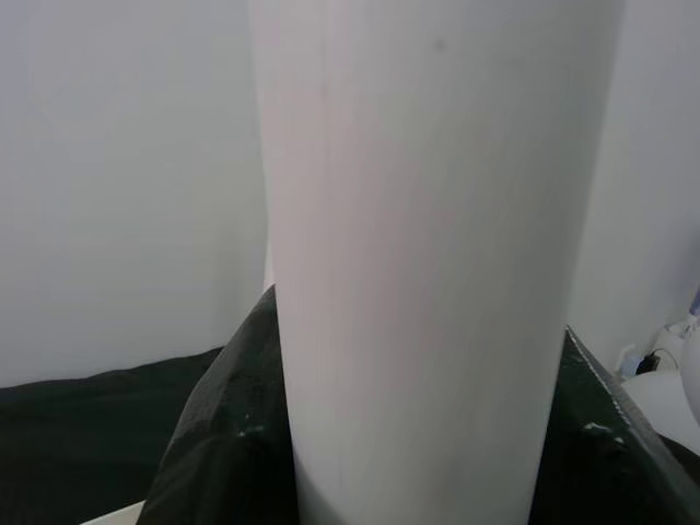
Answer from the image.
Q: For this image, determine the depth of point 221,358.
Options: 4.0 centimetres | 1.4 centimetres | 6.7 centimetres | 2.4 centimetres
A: 6.7 centimetres
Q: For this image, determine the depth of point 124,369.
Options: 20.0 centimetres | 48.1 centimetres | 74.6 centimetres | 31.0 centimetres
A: 48.1 centimetres
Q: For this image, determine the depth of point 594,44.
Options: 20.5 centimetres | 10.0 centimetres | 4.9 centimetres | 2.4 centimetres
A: 4.9 centimetres
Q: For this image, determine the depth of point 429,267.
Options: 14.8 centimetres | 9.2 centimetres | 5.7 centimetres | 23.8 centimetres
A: 5.7 centimetres
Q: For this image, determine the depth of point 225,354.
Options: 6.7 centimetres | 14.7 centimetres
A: 6.7 centimetres
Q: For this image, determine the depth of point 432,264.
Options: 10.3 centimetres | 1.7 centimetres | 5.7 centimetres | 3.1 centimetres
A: 5.7 centimetres
